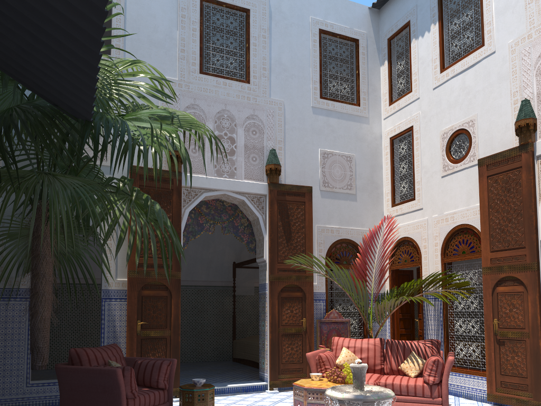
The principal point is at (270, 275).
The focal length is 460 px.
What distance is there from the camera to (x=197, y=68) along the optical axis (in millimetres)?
5475

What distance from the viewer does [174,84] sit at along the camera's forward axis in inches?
210

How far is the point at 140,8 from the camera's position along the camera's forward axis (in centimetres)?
525

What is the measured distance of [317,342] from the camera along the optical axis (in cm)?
577

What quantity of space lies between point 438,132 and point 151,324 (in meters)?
4.00

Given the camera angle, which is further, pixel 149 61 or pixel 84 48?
pixel 149 61

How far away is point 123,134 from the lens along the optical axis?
301 centimetres

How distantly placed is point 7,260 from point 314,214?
352cm

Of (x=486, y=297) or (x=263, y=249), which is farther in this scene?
(x=263, y=249)

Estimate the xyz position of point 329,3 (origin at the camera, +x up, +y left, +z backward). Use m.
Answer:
(3.71, -0.81, -6.32)

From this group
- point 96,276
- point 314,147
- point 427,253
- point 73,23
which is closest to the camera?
point 73,23

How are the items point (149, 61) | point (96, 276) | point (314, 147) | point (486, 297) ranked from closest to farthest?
point (486, 297), point (149, 61), point (314, 147), point (96, 276)

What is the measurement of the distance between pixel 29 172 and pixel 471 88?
455 centimetres

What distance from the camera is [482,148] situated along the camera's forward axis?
4.93 metres

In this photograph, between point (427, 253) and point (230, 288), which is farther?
point (230, 288)

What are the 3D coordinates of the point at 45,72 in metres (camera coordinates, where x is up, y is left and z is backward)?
(1.10, 1.22, -2.50)

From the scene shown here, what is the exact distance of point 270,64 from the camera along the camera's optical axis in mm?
5882

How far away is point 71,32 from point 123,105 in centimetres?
163

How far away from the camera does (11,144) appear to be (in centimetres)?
264

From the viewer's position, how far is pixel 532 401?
4.23 m

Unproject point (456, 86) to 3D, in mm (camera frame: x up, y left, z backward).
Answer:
(2159, -2121, -5285)

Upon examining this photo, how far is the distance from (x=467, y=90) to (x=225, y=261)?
476 centimetres

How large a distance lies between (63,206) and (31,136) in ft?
1.47
